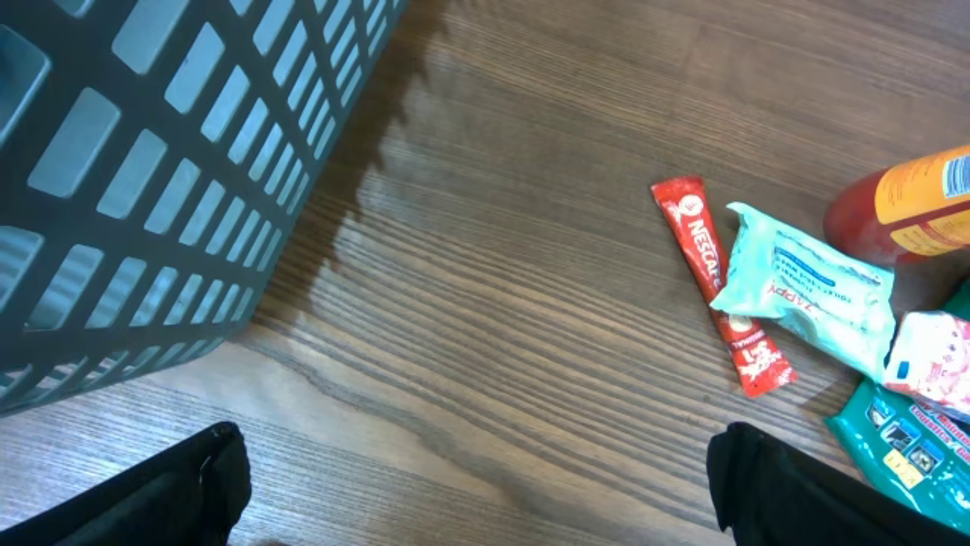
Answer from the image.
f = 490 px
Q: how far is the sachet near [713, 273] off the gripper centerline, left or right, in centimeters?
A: Right: 15.1 centimeters
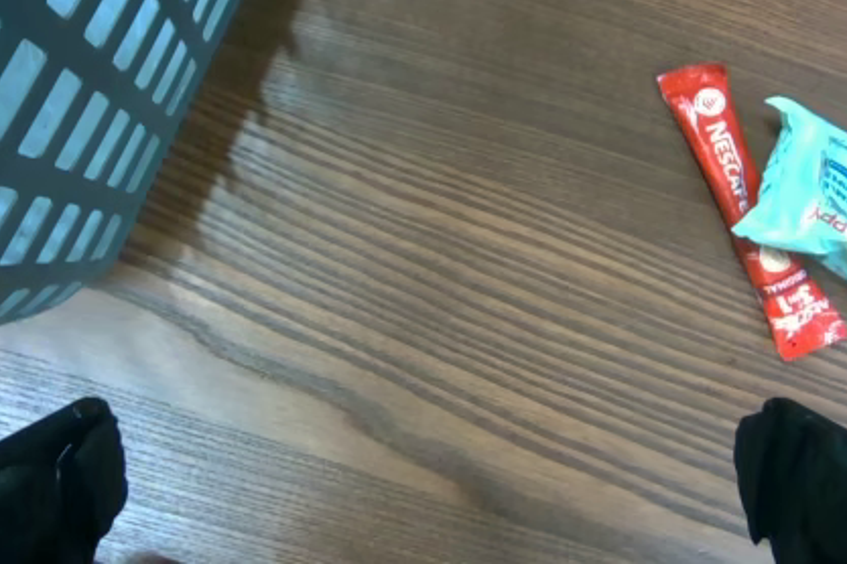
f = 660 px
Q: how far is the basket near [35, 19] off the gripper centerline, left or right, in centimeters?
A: Left: 10.5 centimeters
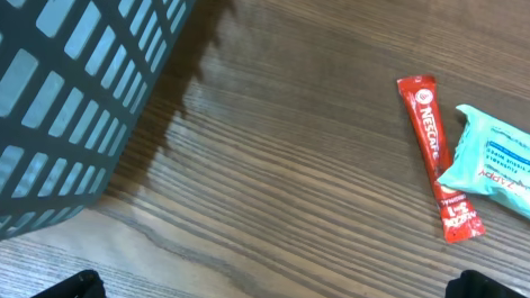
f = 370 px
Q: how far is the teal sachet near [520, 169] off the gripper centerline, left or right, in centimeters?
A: Right: 20.1 centimeters
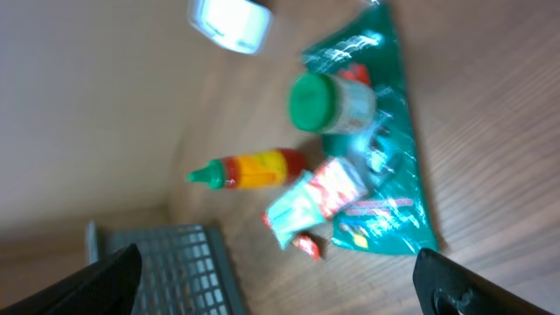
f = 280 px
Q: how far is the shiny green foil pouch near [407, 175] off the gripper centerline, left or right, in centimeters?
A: Right: 13.9 centimeters
